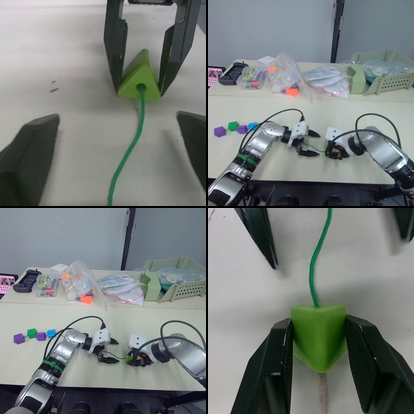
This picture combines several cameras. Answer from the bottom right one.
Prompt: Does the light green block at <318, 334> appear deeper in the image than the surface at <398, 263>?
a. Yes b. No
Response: b

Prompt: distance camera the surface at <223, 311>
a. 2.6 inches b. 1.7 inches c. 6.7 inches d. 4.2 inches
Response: d

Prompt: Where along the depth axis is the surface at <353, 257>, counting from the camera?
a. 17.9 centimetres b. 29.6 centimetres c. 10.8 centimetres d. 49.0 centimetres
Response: c

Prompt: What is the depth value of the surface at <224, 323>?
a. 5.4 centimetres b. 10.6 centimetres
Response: b

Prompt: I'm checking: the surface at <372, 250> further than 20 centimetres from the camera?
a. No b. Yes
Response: a

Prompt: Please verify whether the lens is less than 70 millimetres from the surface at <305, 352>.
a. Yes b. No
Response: b

